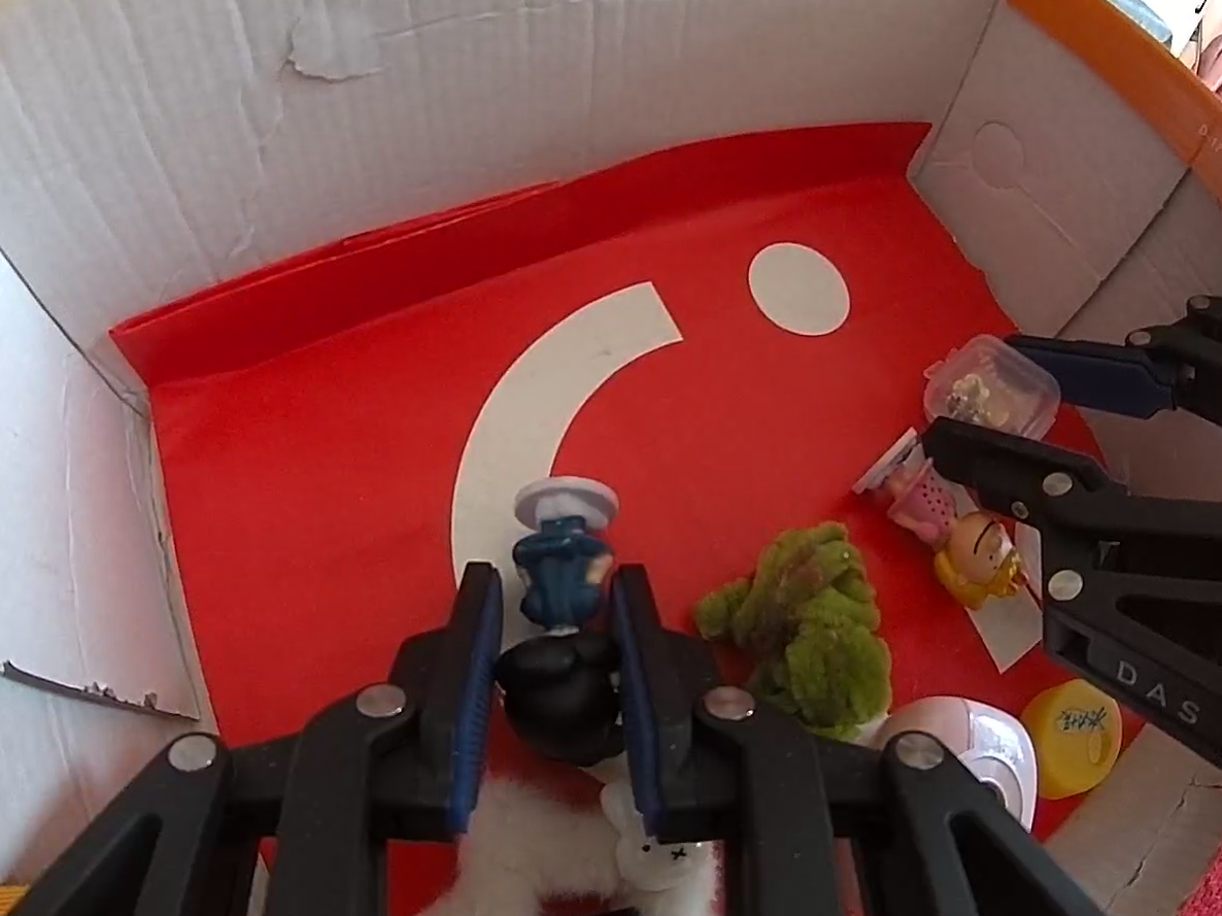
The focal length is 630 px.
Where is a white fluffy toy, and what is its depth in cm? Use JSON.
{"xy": [528, 851], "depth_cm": 9.1}
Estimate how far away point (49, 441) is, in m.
0.09
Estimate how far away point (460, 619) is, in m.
0.10
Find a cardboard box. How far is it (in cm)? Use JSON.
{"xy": [338, 83], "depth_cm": 10.4}
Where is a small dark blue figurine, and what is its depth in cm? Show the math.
Position in the image: (562, 563)
Opposite edges: (513, 554), (611, 556)
Span in the image = √((611 − 513)² + (556 − 554)²) = 98 px
True span ≈ 1.8 cm
Depth = focal length × true span ÷ span in the image = 630 × 1.8 ÷ 98 = 11.6 cm
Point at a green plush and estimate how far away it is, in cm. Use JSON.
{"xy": [808, 618], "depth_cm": 9.9}
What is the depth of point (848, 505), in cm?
14.1
